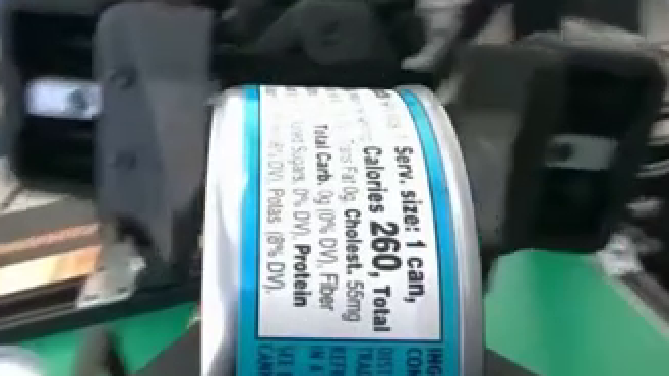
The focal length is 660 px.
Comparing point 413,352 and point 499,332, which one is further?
point 499,332

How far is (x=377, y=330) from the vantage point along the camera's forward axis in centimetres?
7.8

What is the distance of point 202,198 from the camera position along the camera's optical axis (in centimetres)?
12.1

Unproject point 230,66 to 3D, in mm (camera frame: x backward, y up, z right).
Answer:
(-188, 34, -30)

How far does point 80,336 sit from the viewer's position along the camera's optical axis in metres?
0.57

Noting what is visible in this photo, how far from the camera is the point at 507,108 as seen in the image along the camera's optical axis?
0.17m

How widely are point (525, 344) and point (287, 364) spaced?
42.9 cm

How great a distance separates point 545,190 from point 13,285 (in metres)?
0.63

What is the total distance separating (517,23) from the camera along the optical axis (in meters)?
0.56

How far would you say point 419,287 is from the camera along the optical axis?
0.08 metres

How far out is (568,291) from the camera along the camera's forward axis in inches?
20.48

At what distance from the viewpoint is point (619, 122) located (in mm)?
195

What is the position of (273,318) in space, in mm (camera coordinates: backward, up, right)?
(-76, -15, -7)

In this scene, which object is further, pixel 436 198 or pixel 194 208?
pixel 194 208

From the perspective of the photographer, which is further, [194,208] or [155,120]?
[155,120]

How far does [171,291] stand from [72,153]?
0.42 meters

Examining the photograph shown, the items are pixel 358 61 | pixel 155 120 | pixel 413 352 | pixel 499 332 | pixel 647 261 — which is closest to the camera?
pixel 413 352

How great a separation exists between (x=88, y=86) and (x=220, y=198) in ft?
0.39

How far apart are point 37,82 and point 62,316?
462 millimetres

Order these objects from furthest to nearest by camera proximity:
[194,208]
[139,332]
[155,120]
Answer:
[139,332], [155,120], [194,208]

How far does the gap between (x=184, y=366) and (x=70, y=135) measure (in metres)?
0.13

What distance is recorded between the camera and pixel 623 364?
0.44 metres

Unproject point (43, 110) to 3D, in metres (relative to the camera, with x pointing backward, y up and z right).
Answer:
(-0.183, 0.022, -0.084)
